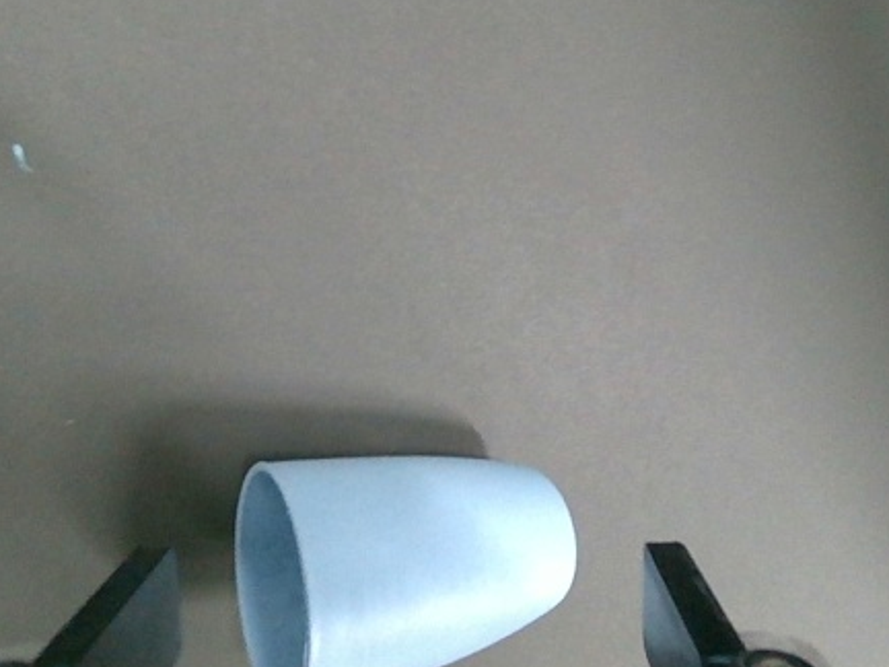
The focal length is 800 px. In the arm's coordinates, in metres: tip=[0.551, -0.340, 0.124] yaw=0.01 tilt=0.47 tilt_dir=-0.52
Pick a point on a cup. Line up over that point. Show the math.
Cup: pixel (406, 575)
Where the gripper would land: (280, 369)
Gap right in the image: about 0.020 m
Gap up in the image: about -0.045 m
Image right, in the arm's axes = (cos(yaw), sin(yaw)) = (cos(0.01), sin(0.01)) = (1.000, 0.010)
Image up, in the arm's axes = (-sin(yaw), cos(yaw)) = (-0.010, 1.000)
Move = gap right * image right + gap up * image up = 0.020 * (1.000, 0.010) + (-0.045) * (-0.010, 1.000) = (0.020, -0.045) m
Target = tip + move = (0.551, -0.340) + (0.020, -0.045) = (0.571, -0.385) m
Distance to move = sqrt(0.020^2 + (-0.045)^2) = 0.049 m
Lined up before the move (within 0.02 m)? 0.049 >= 0.02, so no
